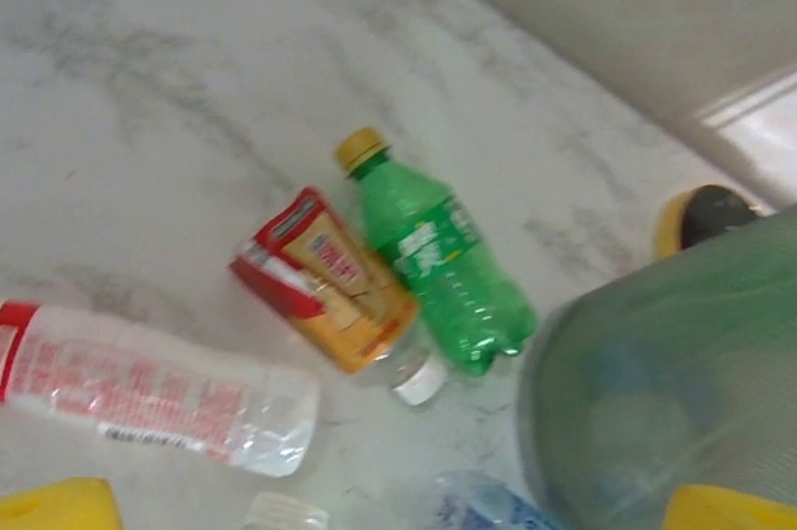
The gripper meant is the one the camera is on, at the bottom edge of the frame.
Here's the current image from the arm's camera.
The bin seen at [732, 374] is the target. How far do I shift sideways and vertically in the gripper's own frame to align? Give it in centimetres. 16.2 cm right / 9.1 cm down.
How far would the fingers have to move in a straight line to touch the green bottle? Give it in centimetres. 26.0 cm.
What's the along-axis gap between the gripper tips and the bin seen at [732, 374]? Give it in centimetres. 17.4 cm.
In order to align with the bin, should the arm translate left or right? Right.
